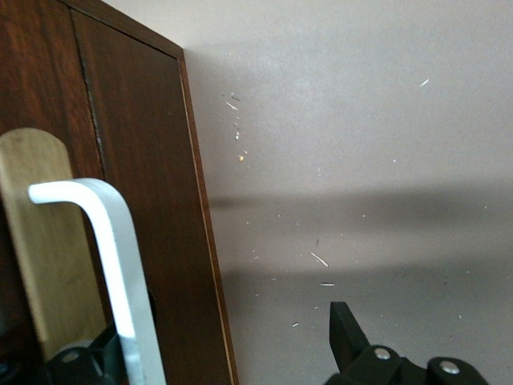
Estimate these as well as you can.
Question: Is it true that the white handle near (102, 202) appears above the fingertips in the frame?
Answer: yes

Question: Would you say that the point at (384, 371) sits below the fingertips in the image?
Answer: yes

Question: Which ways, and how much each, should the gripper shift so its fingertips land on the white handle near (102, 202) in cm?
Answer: left by 4.4 cm / up by 6.5 cm / back by 5.1 cm

